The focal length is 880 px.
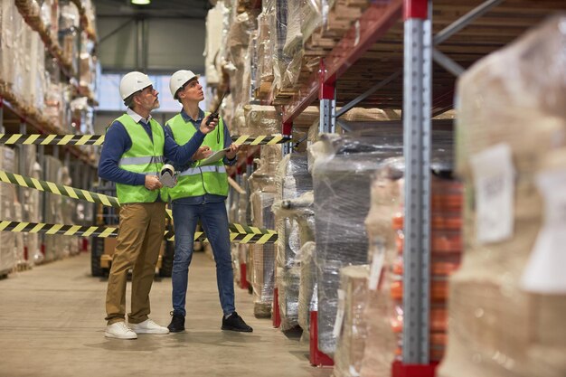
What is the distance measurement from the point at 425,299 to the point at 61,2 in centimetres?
1781

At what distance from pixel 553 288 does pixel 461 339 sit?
0.60 metres

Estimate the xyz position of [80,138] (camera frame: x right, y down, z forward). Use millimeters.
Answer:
(-1884, -464, 8203)

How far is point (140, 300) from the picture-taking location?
263 inches

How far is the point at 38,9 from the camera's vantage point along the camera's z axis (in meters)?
14.3

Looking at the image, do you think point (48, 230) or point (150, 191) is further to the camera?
point (48, 230)

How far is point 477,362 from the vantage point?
91.8 inches

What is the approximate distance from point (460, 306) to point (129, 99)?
4.60 meters

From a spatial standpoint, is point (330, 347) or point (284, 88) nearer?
point (330, 347)

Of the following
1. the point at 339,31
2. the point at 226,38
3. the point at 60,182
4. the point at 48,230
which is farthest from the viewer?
the point at 60,182

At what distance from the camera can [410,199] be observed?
10.8 feet

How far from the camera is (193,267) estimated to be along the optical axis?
629 inches

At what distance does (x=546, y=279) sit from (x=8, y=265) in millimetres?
11229

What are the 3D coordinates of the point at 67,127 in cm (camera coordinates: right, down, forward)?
(-462, -130, 1884)

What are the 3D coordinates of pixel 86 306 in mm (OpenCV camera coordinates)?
(-1982, 1194, 8867)

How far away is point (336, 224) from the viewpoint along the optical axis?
4691 mm

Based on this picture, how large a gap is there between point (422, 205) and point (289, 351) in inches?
113

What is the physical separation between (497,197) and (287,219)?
4.46 m

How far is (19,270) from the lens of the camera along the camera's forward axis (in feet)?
45.8

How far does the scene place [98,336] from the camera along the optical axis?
6590 mm

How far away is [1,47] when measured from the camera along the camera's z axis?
1128 centimetres

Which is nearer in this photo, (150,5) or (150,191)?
(150,191)

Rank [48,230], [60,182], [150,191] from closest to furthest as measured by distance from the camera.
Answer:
[150,191] → [48,230] → [60,182]
